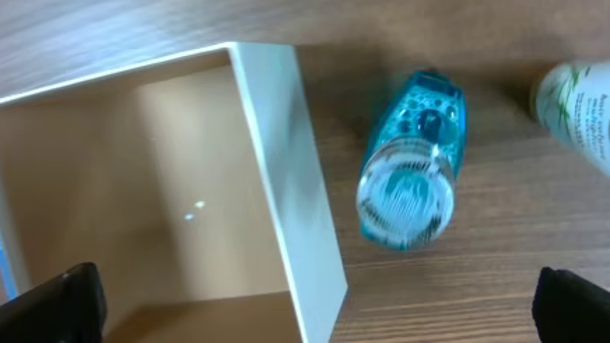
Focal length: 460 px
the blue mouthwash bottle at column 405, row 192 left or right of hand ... right
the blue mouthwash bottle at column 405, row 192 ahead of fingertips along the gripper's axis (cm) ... 2.0
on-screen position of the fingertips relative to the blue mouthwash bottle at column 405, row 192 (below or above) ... below
